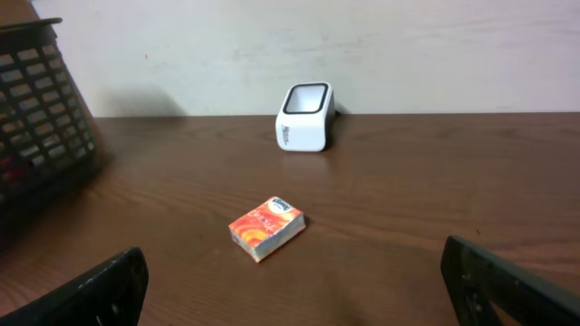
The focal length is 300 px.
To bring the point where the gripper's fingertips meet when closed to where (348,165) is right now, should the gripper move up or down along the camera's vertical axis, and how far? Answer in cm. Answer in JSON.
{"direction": "up", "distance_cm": 3.0}

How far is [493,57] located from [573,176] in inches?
8.97

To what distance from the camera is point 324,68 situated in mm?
596

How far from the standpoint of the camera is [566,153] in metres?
0.39

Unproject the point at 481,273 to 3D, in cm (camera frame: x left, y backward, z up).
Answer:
(-5.1, -7.6, -2.9)

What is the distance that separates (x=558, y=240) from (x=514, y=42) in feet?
1.09

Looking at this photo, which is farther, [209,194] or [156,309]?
[209,194]

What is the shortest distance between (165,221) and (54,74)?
0.33 m

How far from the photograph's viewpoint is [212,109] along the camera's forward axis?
2.510 ft

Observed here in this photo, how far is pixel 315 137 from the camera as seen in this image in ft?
1.59

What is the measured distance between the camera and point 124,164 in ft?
1.97

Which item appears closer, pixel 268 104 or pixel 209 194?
pixel 209 194

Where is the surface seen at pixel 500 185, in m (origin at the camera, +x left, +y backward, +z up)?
(-0.261, -0.357, -0.029)

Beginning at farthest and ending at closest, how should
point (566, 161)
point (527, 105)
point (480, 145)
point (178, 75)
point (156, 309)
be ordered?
point (178, 75) > point (527, 105) > point (480, 145) > point (566, 161) > point (156, 309)

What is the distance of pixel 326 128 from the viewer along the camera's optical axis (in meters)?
0.50

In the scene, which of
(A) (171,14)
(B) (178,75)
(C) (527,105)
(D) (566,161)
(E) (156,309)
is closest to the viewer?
(E) (156,309)

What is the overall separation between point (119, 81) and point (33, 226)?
1.687ft

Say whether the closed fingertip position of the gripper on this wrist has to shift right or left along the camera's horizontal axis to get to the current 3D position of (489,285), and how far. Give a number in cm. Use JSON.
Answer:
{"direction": "right", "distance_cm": 5.1}

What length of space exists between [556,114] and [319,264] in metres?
0.48

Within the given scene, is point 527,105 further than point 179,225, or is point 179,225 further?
point 527,105

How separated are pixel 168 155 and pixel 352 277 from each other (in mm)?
462

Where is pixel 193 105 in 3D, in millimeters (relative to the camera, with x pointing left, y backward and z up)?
(251, -784, 150)

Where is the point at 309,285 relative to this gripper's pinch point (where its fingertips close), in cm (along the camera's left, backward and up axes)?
(-2.2, -18.8, -8.5)

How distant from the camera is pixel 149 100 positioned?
83.2 centimetres

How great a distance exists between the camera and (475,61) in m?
0.49

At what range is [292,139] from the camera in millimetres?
502

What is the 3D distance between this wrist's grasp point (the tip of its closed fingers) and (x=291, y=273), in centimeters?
22.0
